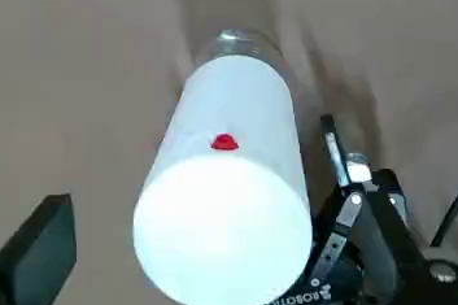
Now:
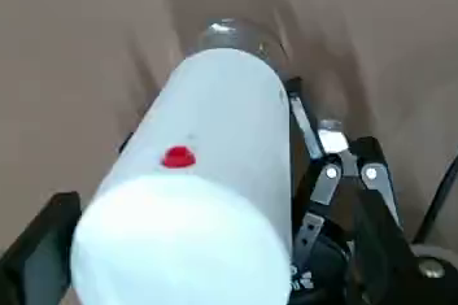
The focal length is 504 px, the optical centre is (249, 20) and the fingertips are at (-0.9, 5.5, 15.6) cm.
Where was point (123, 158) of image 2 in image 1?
[169, 147]
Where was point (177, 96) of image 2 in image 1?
[201, 96]
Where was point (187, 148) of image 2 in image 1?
[229, 135]
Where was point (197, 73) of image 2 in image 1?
[215, 76]
